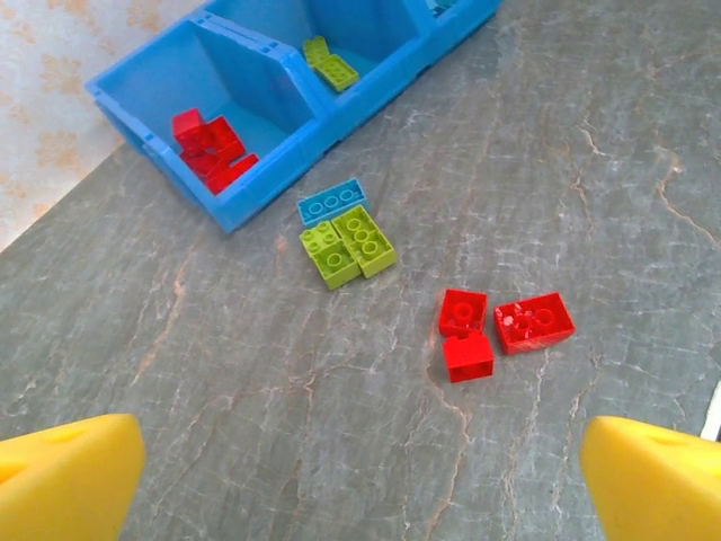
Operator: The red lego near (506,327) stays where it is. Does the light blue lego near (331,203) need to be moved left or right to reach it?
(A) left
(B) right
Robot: (B) right
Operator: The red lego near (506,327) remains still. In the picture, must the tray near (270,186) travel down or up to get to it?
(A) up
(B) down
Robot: (B) down
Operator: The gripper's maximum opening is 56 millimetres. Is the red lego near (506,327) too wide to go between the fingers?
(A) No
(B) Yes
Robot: (A) No
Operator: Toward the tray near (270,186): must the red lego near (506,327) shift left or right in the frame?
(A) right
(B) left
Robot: (B) left
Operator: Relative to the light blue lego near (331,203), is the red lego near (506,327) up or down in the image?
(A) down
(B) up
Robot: (A) down
